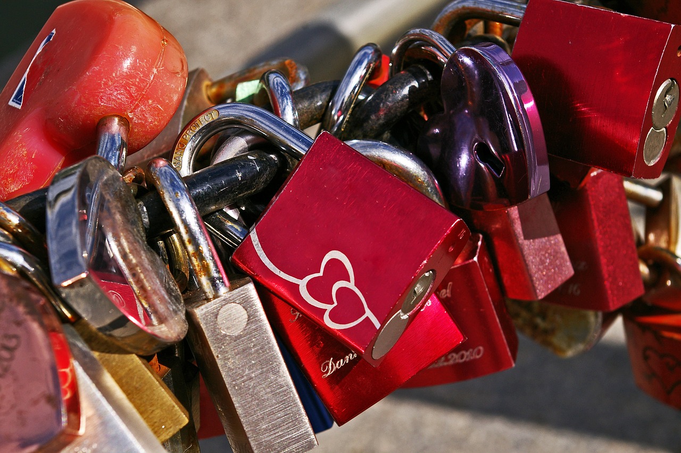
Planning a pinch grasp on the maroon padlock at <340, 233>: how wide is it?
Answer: approx. 3.8 cm
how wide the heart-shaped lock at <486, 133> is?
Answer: approx. 4.0 cm
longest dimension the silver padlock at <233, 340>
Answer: approx. 7.1 cm
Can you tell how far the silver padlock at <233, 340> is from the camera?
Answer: approx. 21.6 cm
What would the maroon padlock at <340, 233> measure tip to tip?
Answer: approx. 6.6 cm
